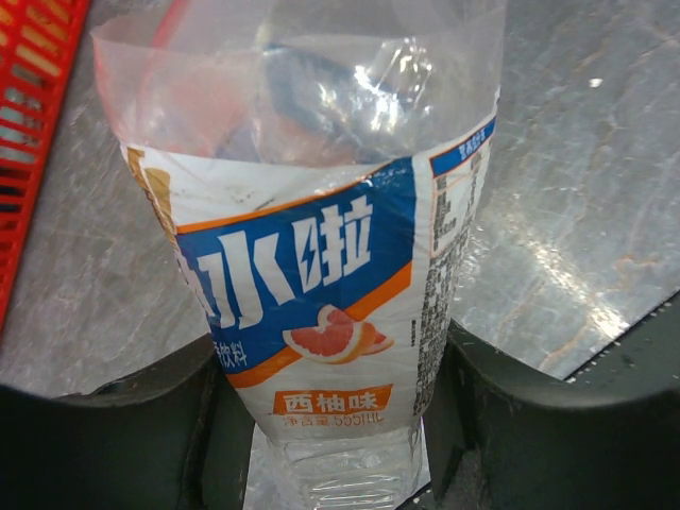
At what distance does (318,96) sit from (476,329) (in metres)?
0.279

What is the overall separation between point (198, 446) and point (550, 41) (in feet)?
1.137

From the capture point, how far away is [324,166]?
61 millimetres

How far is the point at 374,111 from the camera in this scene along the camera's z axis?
0.207ft

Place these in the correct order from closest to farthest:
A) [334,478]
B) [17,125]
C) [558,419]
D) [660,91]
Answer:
[558,419] < [334,478] < [660,91] < [17,125]

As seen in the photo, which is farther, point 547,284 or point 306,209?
point 547,284

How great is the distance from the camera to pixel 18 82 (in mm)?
305

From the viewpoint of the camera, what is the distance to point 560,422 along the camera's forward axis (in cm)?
5.0

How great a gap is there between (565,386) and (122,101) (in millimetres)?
96

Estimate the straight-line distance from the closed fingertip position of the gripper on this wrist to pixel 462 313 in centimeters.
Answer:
18.9

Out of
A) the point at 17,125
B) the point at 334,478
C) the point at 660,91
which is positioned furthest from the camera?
the point at 17,125

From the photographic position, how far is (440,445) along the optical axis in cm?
11.0

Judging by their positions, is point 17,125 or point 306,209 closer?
point 306,209

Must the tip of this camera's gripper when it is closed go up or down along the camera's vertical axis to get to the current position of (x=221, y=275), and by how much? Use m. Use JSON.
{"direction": "up", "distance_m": 0.016}

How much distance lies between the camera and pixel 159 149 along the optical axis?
0.209ft

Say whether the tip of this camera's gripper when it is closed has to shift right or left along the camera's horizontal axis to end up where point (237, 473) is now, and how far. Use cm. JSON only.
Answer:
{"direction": "left", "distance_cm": 2.6}

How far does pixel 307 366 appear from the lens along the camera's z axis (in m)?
0.079

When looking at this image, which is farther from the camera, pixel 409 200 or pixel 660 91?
pixel 660 91

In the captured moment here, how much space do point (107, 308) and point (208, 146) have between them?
35.1cm

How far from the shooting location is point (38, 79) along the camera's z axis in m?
0.326

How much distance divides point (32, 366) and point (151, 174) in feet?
1.330

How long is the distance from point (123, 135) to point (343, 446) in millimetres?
80

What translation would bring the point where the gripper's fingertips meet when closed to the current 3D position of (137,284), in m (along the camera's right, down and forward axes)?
(-0.175, 0.004, 0.202)

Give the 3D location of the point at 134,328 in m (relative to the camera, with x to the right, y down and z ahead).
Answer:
(-0.180, 0.062, 0.352)

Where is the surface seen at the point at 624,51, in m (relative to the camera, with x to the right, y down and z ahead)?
(0.200, -0.147, 0.296)

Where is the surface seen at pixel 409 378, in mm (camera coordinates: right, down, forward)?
(13, 25, 84)

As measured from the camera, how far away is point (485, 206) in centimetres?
31.1
